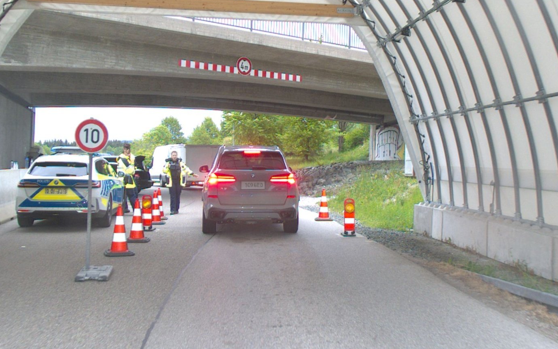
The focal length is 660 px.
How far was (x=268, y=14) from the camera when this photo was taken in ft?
46.5

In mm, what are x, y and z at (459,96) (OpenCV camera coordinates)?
(3337, -1375, 11968)

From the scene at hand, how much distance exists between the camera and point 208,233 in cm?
1317

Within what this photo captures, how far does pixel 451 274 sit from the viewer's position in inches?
357

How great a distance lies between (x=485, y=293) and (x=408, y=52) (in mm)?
6857

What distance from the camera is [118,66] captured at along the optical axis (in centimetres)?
2463

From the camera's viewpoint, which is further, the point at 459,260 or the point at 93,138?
the point at 459,260

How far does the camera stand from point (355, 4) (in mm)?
14356

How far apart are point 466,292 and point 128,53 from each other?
776 inches

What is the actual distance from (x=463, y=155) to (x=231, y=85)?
2182 cm

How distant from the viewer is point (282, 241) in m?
12.0

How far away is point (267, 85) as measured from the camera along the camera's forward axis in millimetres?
34315

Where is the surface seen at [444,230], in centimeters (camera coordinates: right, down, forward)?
(330, 106, 1301)

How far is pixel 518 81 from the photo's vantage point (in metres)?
9.58

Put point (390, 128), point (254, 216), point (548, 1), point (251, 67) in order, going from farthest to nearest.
point (390, 128), point (251, 67), point (254, 216), point (548, 1)

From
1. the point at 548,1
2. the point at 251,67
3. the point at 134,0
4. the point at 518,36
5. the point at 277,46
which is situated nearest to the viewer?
the point at 548,1

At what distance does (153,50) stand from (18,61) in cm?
498

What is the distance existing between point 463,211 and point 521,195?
1.87 m

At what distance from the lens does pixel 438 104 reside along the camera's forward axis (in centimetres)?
1313

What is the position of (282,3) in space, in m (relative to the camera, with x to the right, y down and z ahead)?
(0.07, -3.55, 14.15)

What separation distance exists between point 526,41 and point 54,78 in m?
23.5

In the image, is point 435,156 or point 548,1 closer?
point 548,1

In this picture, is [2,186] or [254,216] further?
[2,186]
